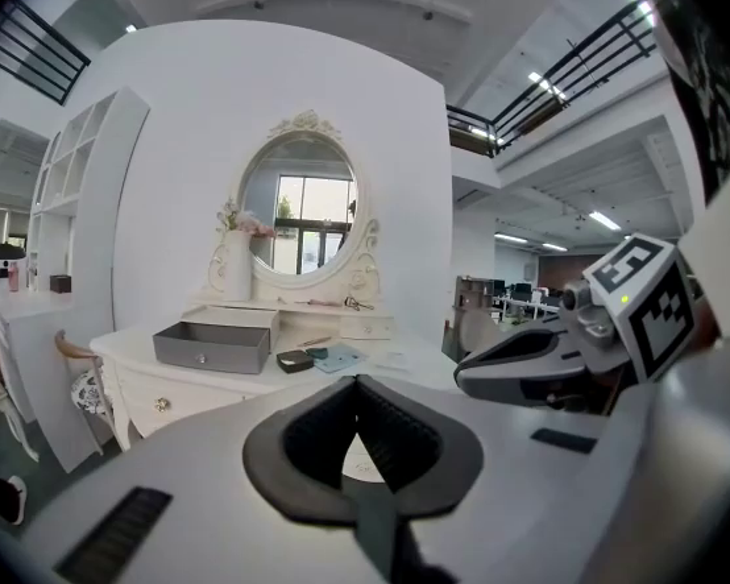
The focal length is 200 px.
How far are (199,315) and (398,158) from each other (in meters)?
0.89

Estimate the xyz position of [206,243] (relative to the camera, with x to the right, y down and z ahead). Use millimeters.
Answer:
(-612, -185, 624)

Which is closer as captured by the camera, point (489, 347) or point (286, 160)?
point (489, 347)

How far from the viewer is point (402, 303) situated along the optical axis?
77.2 centimetres

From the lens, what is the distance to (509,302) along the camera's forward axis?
192.62 inches

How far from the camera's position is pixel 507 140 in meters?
2.33

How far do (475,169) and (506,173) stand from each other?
0.49 meters

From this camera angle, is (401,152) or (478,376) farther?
(401,152)

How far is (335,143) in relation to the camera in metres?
0.65

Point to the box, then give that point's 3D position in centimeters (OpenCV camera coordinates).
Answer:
(212, 346), at (-28.6, 10.5, 31.2)

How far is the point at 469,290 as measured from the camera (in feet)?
12.55

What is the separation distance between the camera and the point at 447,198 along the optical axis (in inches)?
30.72

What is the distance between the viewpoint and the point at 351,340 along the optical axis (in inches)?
23.59

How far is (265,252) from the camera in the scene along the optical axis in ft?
2.33

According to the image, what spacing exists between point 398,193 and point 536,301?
594.2 centimetres

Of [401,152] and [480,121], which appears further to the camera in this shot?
[480,121]

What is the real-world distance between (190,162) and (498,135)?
4.08 m

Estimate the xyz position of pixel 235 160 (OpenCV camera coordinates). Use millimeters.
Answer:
(-511, -521, 602)
